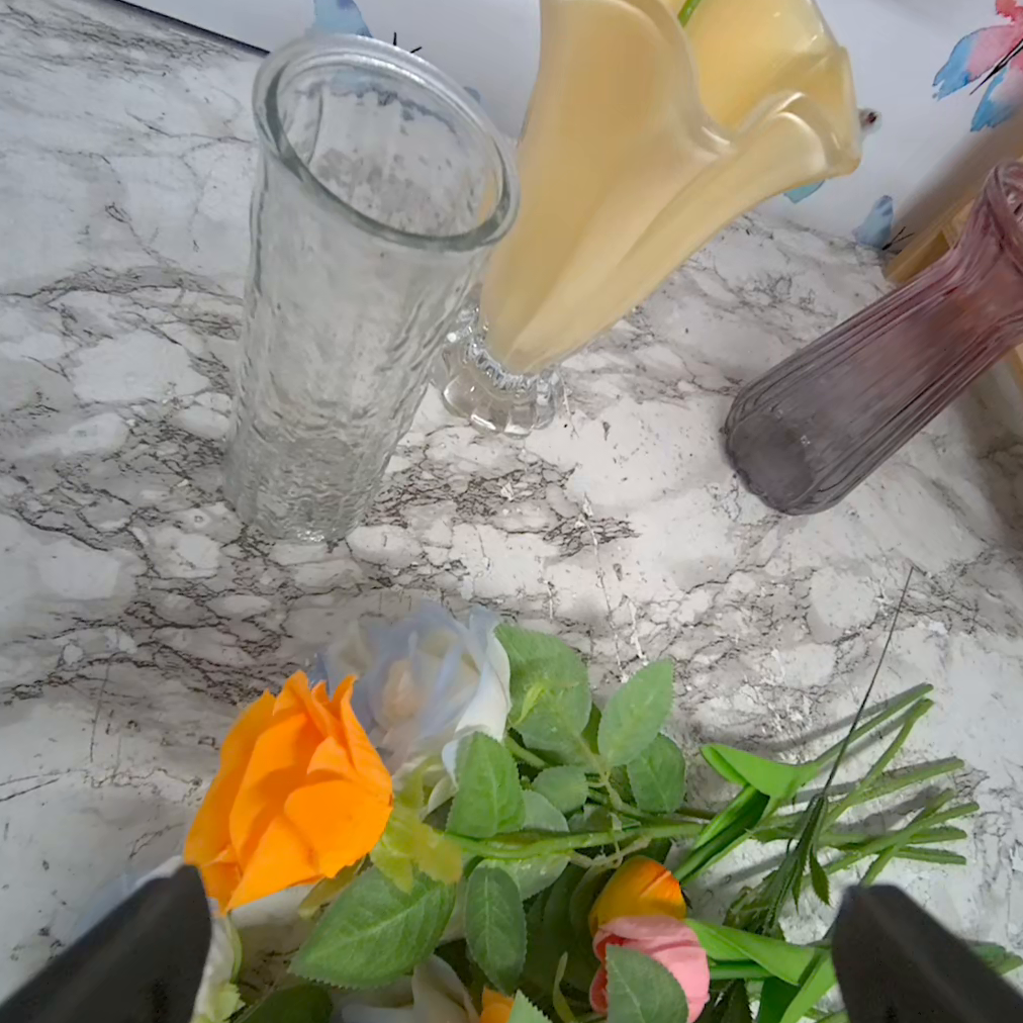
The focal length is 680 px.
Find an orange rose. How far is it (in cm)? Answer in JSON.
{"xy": [297, 805], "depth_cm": 19.4}
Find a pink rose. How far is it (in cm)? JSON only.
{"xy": [654, 935], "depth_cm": 24.9}
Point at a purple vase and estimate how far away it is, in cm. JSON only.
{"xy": [856, 392], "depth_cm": 40.1}
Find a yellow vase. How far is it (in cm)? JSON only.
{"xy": [681, 118], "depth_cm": 22.1}
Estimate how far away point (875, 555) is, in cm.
52.1
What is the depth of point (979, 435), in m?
0.656
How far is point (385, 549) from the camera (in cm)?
35.9
